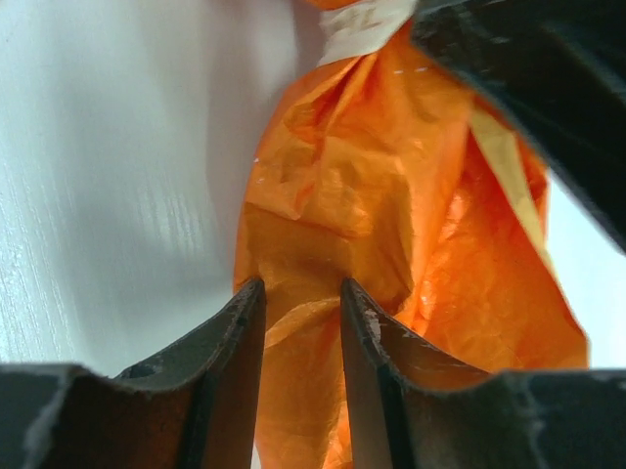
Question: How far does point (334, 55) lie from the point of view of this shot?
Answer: 12 cm

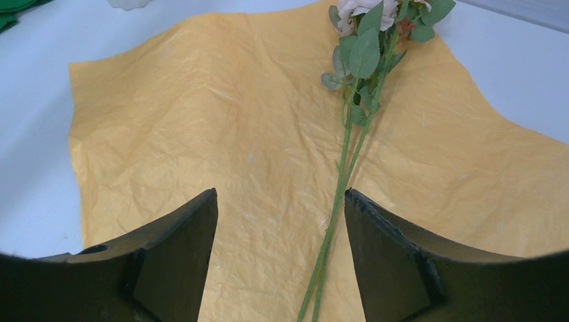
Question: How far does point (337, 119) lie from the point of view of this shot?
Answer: 37 cm

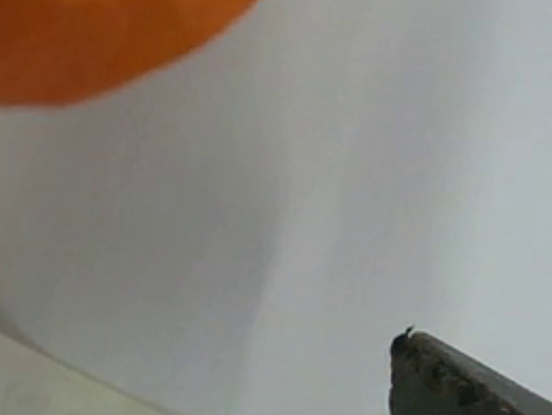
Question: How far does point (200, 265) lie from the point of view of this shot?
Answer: 18 cm

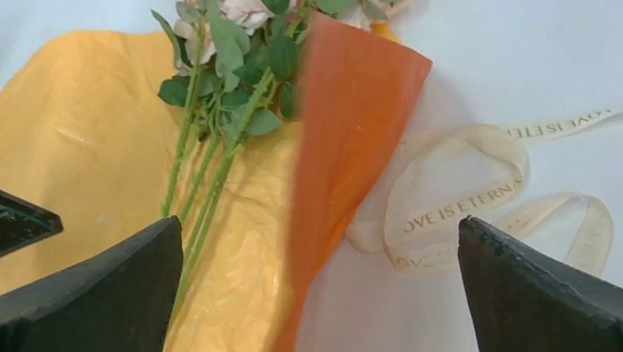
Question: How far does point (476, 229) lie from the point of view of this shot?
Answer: 13 cm

